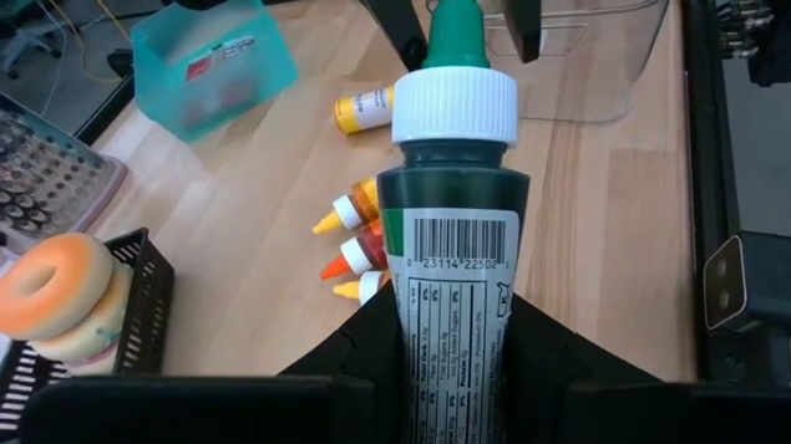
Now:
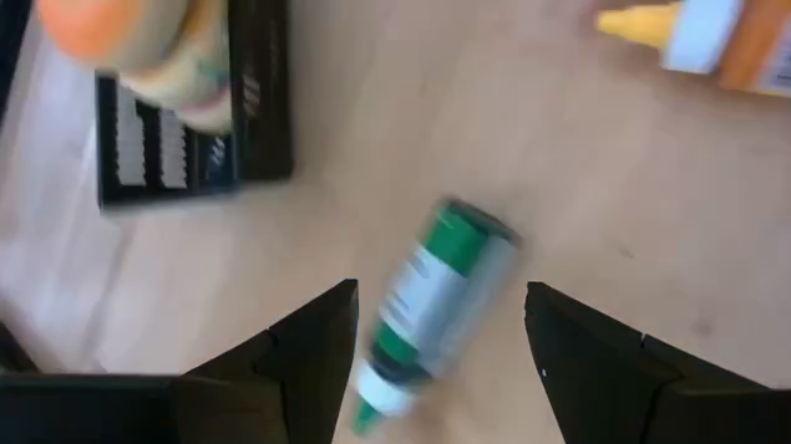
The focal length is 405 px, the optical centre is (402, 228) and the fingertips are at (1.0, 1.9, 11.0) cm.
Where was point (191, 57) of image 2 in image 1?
[93, 325]
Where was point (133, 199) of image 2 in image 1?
out of view
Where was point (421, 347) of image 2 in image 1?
out of view
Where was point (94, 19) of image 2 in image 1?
[32, 306]
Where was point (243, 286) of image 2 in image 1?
out of view
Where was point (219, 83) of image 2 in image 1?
[111, 340]
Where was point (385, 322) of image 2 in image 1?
out of view
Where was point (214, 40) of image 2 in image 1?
[114, 313]
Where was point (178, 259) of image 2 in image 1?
out of view
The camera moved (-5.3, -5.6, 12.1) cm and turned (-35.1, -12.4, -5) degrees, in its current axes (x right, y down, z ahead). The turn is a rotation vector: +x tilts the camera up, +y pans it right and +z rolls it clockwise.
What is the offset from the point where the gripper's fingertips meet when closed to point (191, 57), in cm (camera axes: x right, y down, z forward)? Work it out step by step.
Match in image 1: (93, 325)
Lens distortion: small, but the shift is too small to rely on once the turn is undone
Depth by eye ≈ 19.1 cm
Right of the camera ≈ -10.1 cm
Down from the camera ≈ -8.2 cm
From the fingertips = (right, down, depth) - fingertips = (-10.1, -8.2, 19.1) - (1.0, 1.9, 11.0) = (-11.1, -10.1, 8.1) cm
Would the fingertips close on that exact spot? no
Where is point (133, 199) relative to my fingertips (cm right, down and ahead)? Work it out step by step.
Match in image 1: out of view, so can't triangulate
Depth by eye ≈ 22.0 cm
Right of the camera ≈ -14.8 cm
Down from the camera ≈ -1.6 cm
From the fingertips = (right, down, depth) - fingertips = (-14.8, -1.6, 22.0) - (1.0, 1.9, 11.0) = (-15.8, -3.5, 11.0) cm
Would the fingertips close on that exact spot? no
